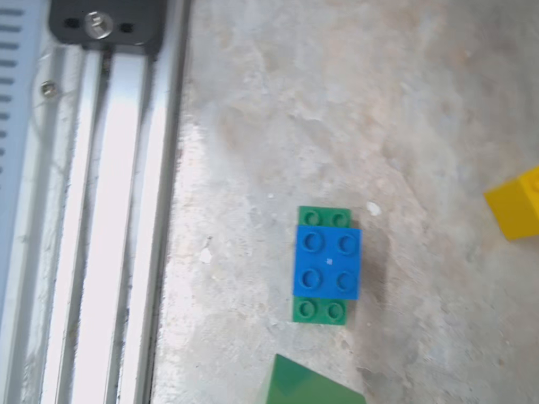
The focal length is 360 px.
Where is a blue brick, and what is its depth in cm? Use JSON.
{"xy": [327, 247], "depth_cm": 18.2}
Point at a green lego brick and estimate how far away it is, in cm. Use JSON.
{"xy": [313, 309], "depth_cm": 20.2}
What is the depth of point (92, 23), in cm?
22.7
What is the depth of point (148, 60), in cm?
23.7
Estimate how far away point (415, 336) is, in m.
0.222
